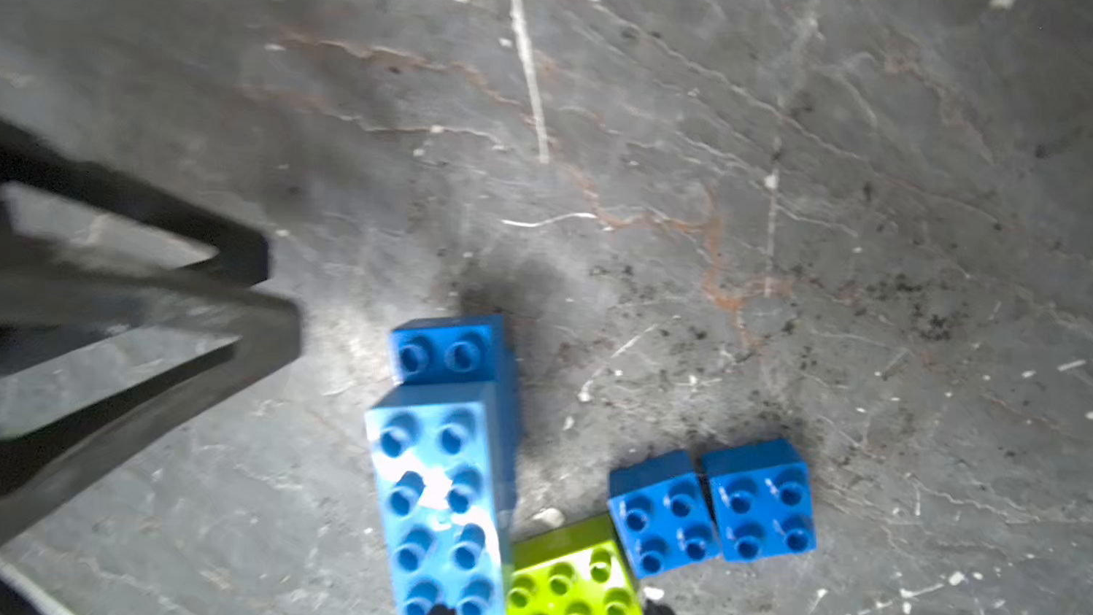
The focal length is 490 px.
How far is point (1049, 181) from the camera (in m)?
0.155
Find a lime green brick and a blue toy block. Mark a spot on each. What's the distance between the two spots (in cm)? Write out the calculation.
Lime green brick: pixel (575, 584), depth ≈ 18.3 cm
Blue toy block: pixel (657, 505), depth ≈ 17.2 cm
Difference in the image plane ≈ 4.2 cm
Depth difference = 18.3 - 17.2 = 1.1 cm
Straight-line distance = √(difference in the image plane² + depth difference²) = √(4.2² + 1.1²) = 4.3 cm
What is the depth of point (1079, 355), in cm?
16.5
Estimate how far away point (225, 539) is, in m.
0.217
